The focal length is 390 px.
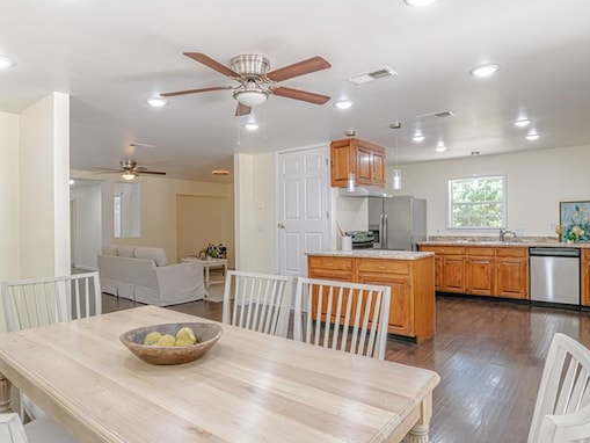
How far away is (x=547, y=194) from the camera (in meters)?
6.10

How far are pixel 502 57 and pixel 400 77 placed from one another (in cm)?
63

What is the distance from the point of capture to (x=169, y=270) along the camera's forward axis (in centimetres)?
565

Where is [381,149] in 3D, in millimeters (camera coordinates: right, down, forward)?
(1196, -1004, 5432)

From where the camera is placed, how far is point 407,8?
1912 millimetres

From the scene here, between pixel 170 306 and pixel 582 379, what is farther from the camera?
pixel 170 306

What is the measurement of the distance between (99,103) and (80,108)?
270 mm

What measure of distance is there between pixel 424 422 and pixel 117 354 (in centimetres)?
114

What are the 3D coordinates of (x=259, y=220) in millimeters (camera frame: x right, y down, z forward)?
(-560, -8, 5898)

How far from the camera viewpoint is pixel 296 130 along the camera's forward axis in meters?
4.39

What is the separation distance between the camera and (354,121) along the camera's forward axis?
13.2ft

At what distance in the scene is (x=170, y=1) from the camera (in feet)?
5.87

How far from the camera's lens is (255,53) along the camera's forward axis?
234cm

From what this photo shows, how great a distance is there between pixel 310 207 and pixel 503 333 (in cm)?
271

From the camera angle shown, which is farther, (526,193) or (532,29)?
(526,193)

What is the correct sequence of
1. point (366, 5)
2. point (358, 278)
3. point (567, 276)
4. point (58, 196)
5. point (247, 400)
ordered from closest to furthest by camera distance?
point (247, 400)
point (366, 5)
point (58, 196)
point (358, 278)
point (567, 276)

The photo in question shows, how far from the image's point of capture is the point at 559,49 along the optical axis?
2428 mm

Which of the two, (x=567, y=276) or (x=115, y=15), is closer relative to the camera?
(x=115, y=15)

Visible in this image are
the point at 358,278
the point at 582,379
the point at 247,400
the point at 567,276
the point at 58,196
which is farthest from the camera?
the point at 567,276

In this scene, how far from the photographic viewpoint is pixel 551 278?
5.46 m

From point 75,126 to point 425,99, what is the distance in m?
3.54

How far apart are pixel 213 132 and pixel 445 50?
2754 millimetres

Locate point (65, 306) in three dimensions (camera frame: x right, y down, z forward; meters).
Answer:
(-1.47, 0.55, 2.39)
